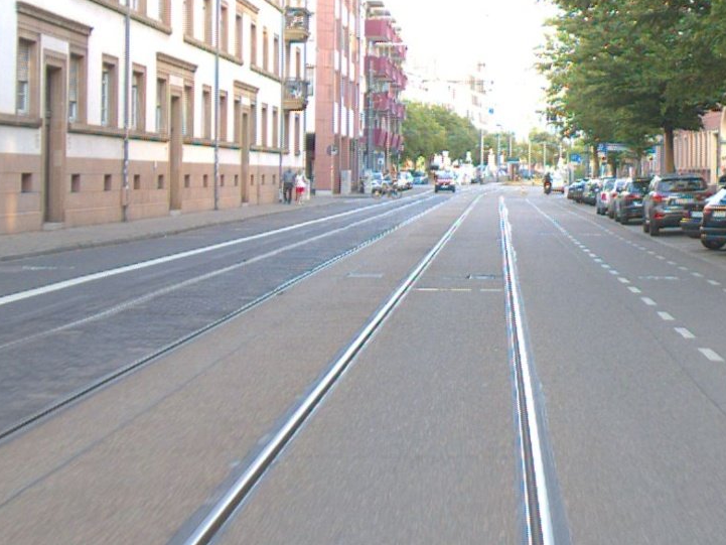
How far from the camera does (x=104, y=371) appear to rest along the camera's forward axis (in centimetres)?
1233

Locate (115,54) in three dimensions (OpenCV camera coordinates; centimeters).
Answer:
(-664, -559, 4444)

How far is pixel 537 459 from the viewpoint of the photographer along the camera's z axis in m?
8.65

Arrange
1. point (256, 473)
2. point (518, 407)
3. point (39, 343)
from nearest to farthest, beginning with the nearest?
point (256, 473), point (518, 407), point (39, 343)

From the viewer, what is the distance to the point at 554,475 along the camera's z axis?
801 cm

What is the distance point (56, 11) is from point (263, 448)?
31.1m

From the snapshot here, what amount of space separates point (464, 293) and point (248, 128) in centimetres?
4870

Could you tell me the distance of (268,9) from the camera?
238 feet

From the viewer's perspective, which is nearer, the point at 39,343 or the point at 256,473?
the point at 256,473

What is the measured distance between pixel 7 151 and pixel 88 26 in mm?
6817

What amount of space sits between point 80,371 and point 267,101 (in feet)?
200

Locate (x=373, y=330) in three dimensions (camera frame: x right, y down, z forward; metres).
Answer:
(0.10, 0.53, 15.73)

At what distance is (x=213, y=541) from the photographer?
269 inches

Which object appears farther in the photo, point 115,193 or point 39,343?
point 115,193

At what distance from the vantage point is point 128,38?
45.7 meters

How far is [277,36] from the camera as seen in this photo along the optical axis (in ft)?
249

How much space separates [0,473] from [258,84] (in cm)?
6174

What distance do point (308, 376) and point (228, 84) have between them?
5144 centimetres

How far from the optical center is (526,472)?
8163 mm

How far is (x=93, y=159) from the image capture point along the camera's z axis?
42.2 meters

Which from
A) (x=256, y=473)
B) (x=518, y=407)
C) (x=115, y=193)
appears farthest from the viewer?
(x=115, y=193)

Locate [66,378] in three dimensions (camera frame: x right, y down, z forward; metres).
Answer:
(-2.09, 0.71, 11.95)
